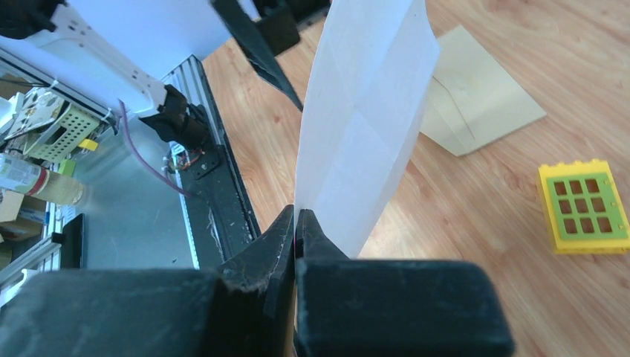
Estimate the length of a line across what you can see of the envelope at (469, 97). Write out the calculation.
Physical size ≈ 15.3 cm
Edge pixels: (428, 137), (502, 67)
Apparent size = √((502 − 428)² + (137 − 67)²) = 102 px
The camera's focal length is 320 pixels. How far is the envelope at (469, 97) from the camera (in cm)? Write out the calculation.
Distance from the camera = focal length × physical size ÷ apparent size = 320 × 15.3 ÷ 102 = 48.0 cm
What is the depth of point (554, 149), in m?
0.405
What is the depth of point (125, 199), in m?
0.755
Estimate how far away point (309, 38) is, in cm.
69.9
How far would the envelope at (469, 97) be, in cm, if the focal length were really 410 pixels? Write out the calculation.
Distance from the camera = focal length × physical size ÷ apparent size = 410 × 15.3 ÷ 102 = 61.5 cm
